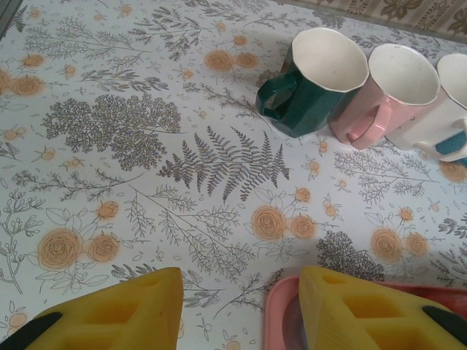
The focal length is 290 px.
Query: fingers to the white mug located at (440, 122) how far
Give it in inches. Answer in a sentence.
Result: The gap from the gripper tips to the white mug located at (440, 122) is around 13.2 inches.
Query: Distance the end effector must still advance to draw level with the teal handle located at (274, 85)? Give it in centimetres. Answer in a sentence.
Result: The approach depth from the fingertips to the teal handle located at (274, 85) is about 21.6 centimetres.
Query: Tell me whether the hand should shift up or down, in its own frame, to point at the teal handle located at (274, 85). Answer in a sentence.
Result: For pointing at the teal handle located at (274, 85), the required vertical shift in the tool frame is up.
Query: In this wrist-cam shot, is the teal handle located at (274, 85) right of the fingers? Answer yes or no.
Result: Yes
